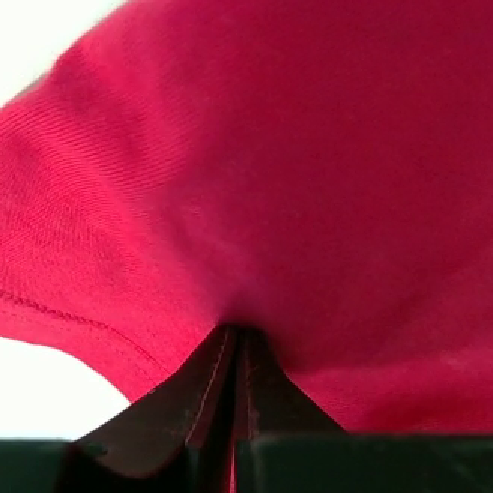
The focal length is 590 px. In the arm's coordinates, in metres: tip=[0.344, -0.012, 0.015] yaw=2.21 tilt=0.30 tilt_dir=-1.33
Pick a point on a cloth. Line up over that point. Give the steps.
Cloth: pixel (426, 142)
Where the gripper would land: (239, 337)
Offset right in the image ≈ 0.034 m
Offset up in the image ≈ 0.066 m
Image right, in the arm's axes = (cos(yaw), sin(yaw)) = (cos(2.21), sin(2.21)) = (-0.597, 0.803)
Image up, in the arm's axes = (-sin(yaw), cos(yaw)) = (-0.803, -0.597)
Move = offset right × image right + offset up × image up = 0.034 × (-0.597, 0.803) + 0.066 × (-0.803, -0.597) = (-0.073, -0.012) m
Target = tip + move = (0.344, -0.012) + (-0.073, -0.012) = (0.271, -0.024) m
Distance to move = √((-0.073)² + (-0.012)²) = 0.074 m
Already lined up (within 0.02 m)? 0.074 ≥ 0.02, so no
